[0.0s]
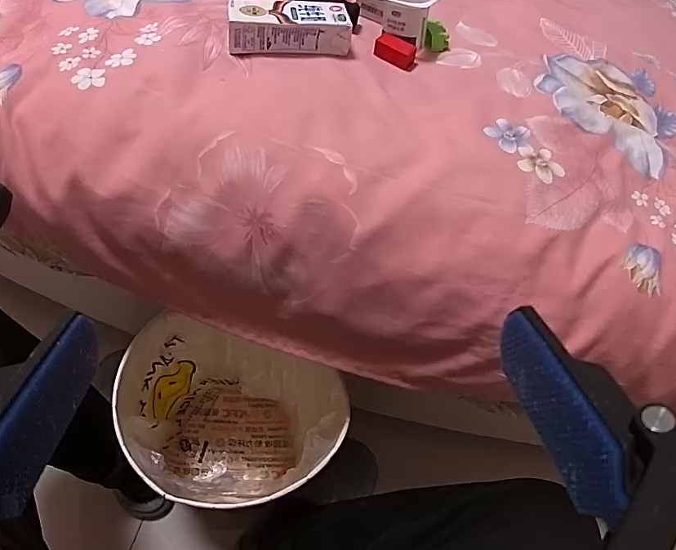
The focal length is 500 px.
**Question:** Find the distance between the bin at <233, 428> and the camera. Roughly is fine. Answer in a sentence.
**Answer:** That's 29 inches.

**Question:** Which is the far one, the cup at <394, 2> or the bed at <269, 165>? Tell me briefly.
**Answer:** Looks like the cup.

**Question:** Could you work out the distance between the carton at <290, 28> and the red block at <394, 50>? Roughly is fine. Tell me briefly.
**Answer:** approx 4 inches

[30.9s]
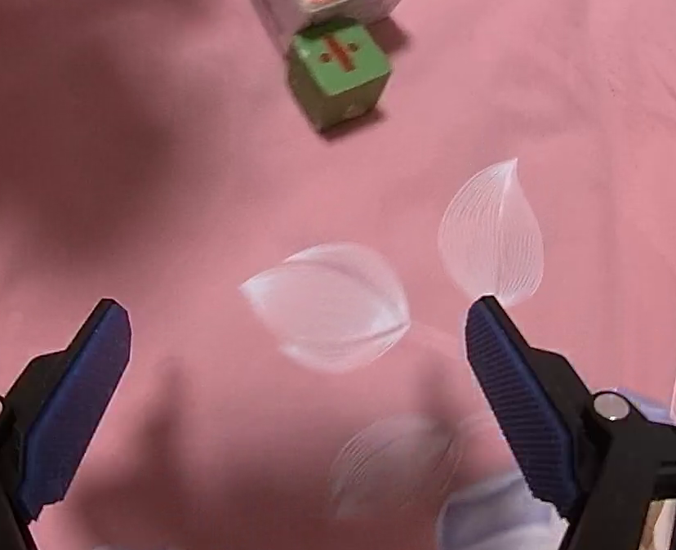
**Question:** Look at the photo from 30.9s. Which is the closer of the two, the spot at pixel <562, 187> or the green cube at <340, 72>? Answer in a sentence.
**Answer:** The green cube at <340, 72> is in front.

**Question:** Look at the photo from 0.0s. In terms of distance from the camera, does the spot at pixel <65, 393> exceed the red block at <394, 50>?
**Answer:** no

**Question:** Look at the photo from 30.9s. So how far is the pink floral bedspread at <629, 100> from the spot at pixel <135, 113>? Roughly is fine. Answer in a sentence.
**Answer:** It's about 9 inches.

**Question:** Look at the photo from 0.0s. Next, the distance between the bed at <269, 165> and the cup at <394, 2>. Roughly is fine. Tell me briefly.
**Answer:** Just about 9 inches.

